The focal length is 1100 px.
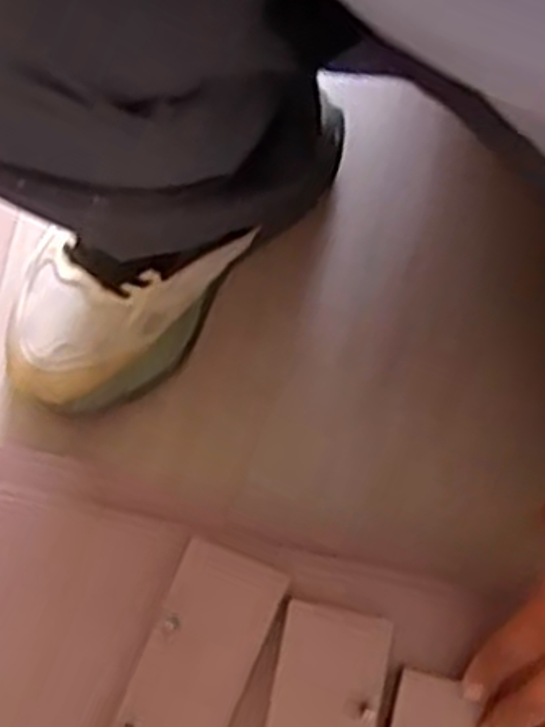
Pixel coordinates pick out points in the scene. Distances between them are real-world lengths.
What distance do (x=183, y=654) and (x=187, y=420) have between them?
189mm

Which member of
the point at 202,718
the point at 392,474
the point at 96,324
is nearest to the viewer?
the point at 202,718

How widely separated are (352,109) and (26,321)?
27.7cm

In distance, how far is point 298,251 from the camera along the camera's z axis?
0.79 meters

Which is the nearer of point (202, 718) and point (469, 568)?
point (202, 718)

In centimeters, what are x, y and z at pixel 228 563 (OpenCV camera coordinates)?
(-2.6, 11.5, 63.3)

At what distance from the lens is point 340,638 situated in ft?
2.05

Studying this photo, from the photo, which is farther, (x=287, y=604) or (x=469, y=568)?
(x=469, y=568)

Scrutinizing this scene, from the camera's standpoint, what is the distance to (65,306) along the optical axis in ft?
2.31

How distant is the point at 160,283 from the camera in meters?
0.69

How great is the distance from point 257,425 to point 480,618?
0.693 feet

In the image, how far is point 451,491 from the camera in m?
0.76

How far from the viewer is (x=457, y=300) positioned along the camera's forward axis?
2.576 feet

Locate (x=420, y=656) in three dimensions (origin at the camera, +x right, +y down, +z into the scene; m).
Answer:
(0.084, 0.167, 0.631)

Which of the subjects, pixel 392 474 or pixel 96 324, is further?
pixel 392 474

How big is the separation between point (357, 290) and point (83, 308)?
0.20 meters

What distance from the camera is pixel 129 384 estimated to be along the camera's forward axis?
0.72m

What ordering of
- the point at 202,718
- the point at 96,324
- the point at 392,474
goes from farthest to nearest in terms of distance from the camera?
the point at 392,474 > the point at 96,324 > the point at 202,718

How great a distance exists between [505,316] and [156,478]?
269mm

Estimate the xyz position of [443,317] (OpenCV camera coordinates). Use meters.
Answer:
(0.121, -0.032, 0.785)

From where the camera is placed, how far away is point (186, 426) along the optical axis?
0.76m

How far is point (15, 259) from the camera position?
0.78 metres

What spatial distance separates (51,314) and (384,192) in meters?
0.26
